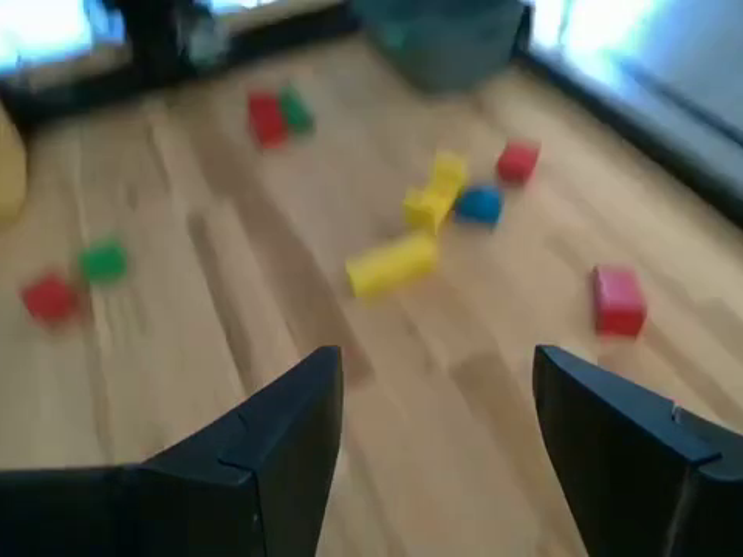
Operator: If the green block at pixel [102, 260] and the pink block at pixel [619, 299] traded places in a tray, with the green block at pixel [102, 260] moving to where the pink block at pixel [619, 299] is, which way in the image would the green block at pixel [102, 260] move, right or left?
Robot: right
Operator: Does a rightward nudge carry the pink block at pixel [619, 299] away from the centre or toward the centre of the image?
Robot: away from the centre
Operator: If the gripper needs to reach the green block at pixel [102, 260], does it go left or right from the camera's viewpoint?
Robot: left
